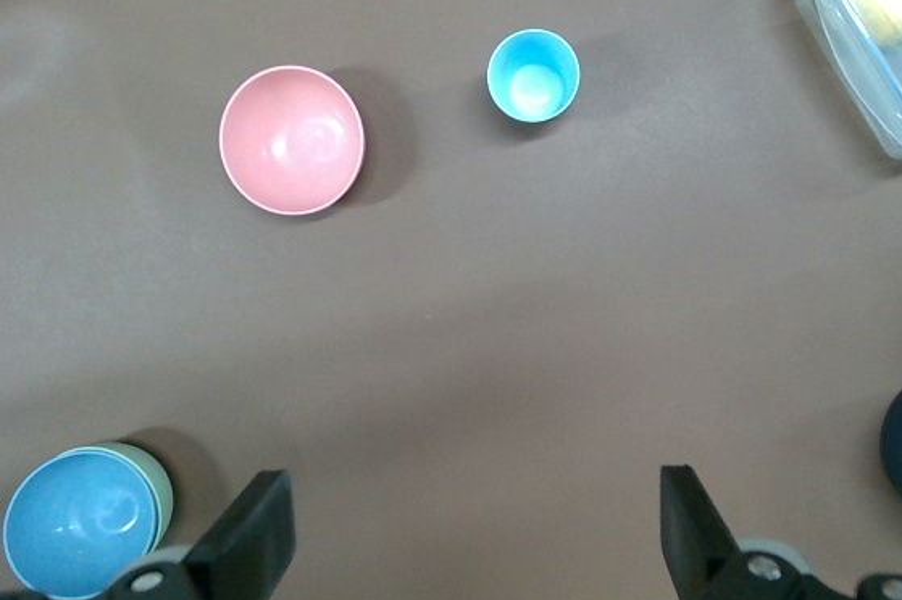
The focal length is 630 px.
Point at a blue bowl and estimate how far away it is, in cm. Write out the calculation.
Pixel: (533, 68)
Edge pixels: (533, 29), (533, 121)
Size in the image = 121 - 29 = 92 px
Physical size ≈ 8.3 cm
Distance = focal length * physical size / size in the image = 630 * 8.3 / 92 = 56.8 cm
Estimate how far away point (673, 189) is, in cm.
59.1
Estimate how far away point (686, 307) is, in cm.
60.0
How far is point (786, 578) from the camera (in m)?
0.101
